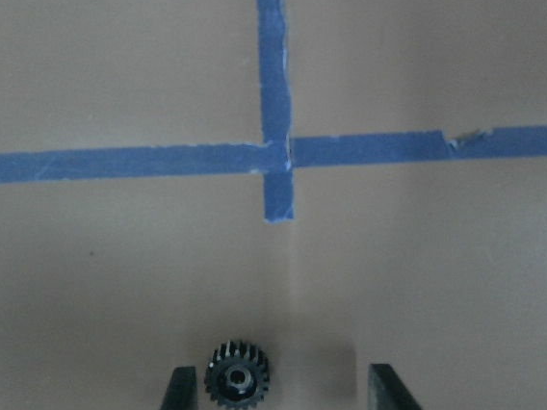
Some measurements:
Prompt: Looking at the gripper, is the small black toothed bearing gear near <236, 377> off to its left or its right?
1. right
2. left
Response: 2. left

